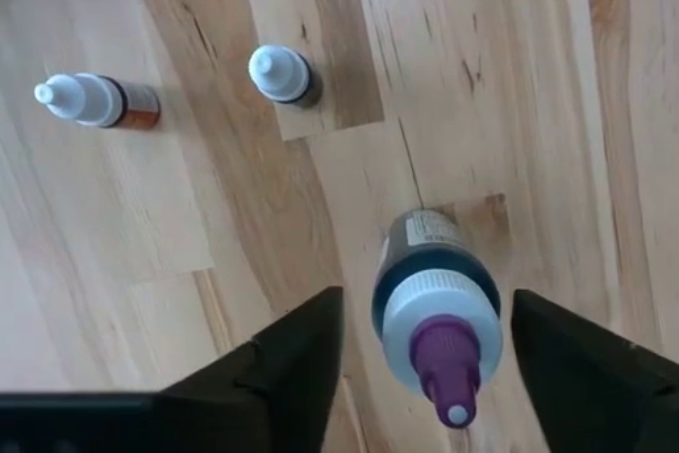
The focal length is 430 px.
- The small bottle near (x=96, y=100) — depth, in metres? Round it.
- 0.14m
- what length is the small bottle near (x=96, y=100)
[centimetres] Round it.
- 4cm
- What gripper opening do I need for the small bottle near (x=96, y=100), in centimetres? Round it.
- 2cm
